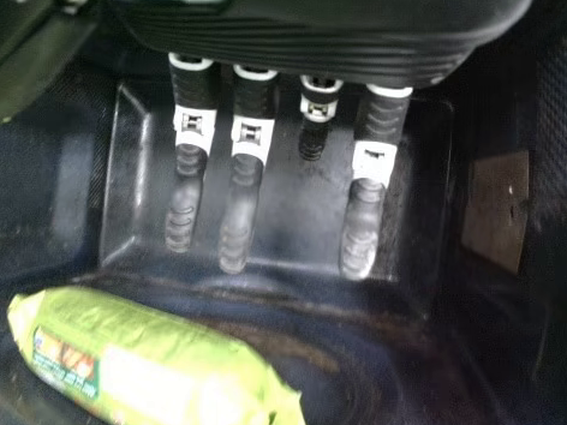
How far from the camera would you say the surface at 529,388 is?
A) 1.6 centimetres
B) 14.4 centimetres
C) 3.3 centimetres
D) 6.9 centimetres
B
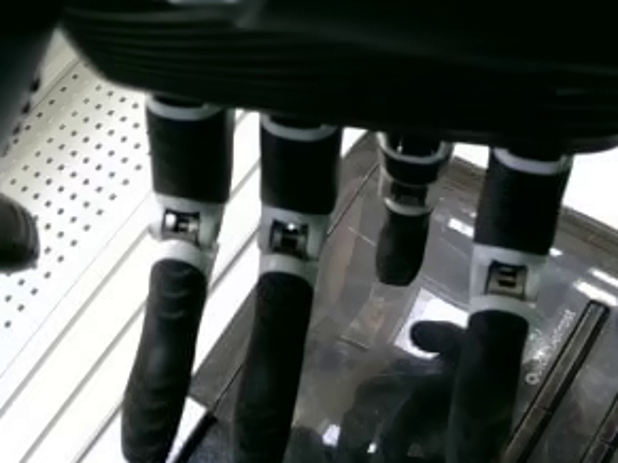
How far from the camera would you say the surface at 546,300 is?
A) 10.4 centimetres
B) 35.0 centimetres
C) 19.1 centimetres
C
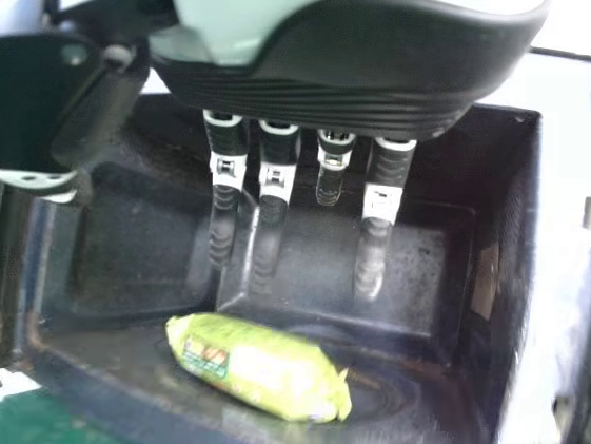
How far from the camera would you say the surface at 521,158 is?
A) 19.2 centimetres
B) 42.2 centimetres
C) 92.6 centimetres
A
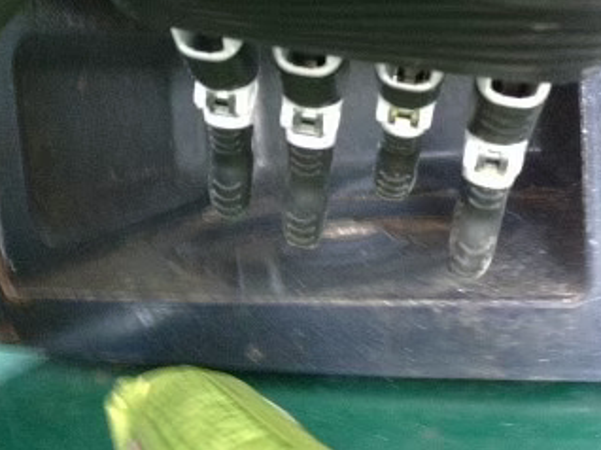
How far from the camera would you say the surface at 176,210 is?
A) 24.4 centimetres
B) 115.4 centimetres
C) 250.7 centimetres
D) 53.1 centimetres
D
